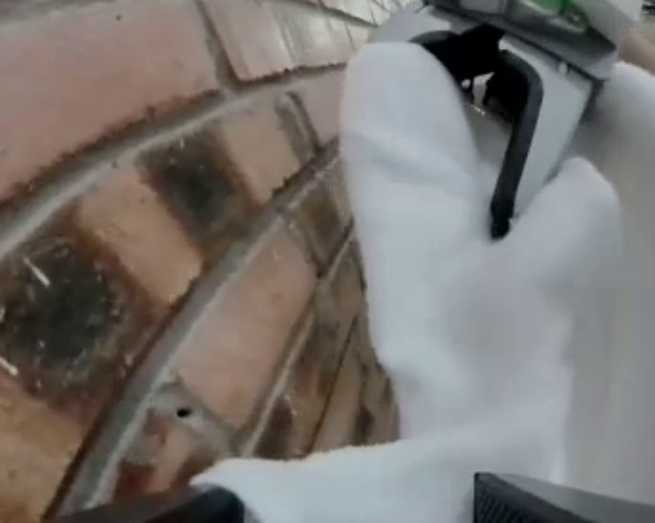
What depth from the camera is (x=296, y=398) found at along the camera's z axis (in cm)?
17.2

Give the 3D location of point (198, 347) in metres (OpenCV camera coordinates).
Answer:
(-0.055, 0.034, 0.115)

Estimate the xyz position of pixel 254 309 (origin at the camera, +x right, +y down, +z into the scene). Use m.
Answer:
(-0.039, 0.024, 0.149)

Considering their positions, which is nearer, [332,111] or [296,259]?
[296,259]

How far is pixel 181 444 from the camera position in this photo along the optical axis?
0.314 ft

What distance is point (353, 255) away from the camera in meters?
0.280

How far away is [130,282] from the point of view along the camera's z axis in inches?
3.67

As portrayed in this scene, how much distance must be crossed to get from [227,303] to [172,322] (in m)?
0.031

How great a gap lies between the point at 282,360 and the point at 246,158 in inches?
4.52

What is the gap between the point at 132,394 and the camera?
0.085m

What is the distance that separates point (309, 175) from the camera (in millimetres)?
215

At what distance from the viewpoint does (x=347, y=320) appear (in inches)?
10.14

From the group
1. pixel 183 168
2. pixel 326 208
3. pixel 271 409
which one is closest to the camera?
pixel 183 168

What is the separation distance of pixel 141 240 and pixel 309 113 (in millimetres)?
169

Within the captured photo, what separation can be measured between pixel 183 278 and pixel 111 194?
41 mm

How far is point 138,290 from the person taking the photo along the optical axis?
95 mm

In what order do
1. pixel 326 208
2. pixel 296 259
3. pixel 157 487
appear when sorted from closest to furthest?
pixel 157 487 → pixel 296 259 → pixel 326 208

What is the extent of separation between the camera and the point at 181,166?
0.119 metres

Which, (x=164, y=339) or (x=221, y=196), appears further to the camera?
(x=221, y=196)

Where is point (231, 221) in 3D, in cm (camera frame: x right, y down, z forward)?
(-4.6, -2.0, 14.2)

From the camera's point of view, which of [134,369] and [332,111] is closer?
[134,369]

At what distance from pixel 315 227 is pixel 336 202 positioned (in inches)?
1.89

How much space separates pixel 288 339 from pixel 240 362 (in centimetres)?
4.2
